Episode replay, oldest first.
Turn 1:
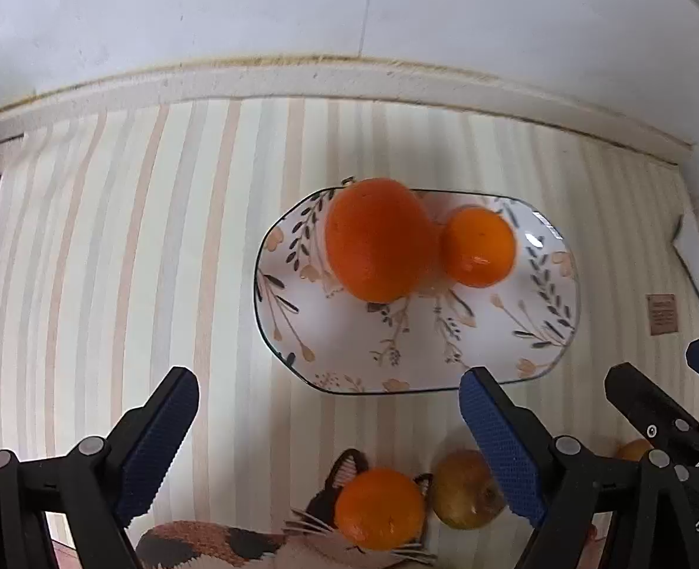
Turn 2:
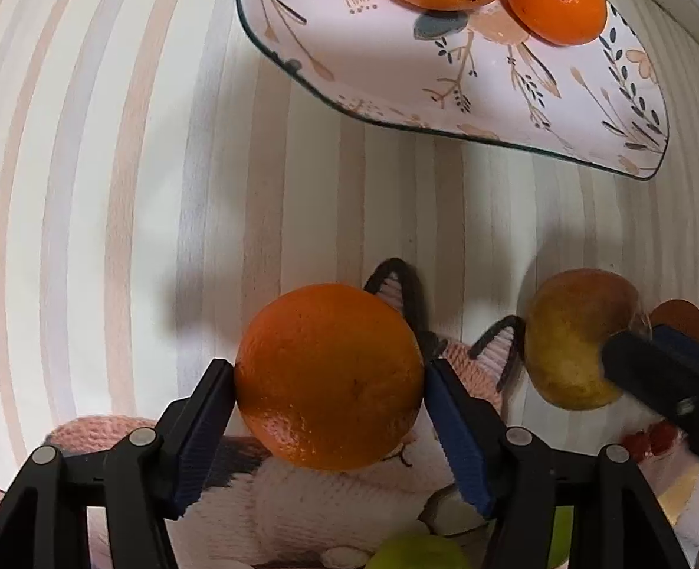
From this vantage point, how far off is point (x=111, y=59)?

126 millimetres.

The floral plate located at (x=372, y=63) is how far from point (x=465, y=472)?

160 millimetres.

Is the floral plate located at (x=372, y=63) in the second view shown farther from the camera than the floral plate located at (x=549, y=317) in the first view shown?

Nope.

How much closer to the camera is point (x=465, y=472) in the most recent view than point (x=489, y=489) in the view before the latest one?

134 millimetres.

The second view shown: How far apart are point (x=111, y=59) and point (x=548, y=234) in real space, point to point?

244 millimetres.

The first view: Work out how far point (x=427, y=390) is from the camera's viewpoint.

252 millimetres.

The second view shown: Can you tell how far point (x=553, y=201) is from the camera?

170 millimetres.

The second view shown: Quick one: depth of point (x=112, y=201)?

131 millimetres.

